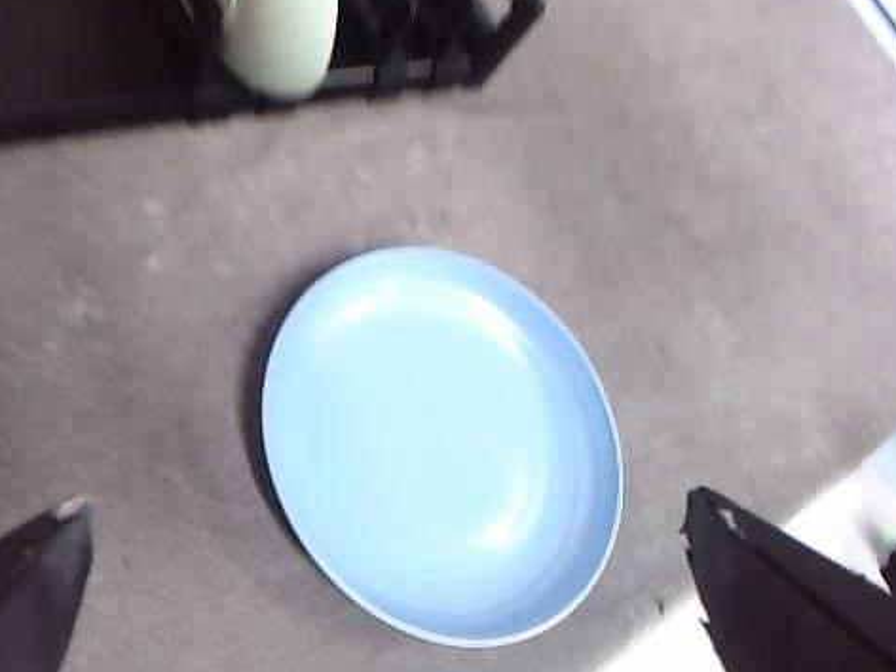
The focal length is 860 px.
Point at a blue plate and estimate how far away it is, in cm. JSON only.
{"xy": [443, 435], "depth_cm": 44.6}
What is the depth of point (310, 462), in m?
0.41
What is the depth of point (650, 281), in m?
0.57
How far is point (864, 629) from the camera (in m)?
0.08
